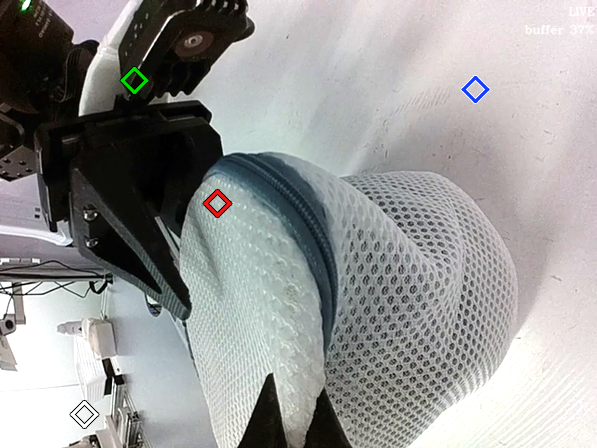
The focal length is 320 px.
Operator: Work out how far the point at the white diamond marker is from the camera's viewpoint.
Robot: 122.6 centimeters
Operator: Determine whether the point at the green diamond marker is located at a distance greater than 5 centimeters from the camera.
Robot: Yes
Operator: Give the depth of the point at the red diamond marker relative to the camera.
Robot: 10.3 centimeters
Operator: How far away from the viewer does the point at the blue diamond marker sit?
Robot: 18.3 centimeters
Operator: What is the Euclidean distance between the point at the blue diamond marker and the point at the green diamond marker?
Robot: 20.6 centimeters
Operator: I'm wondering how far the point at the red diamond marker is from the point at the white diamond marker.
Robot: 183.8 centimeters
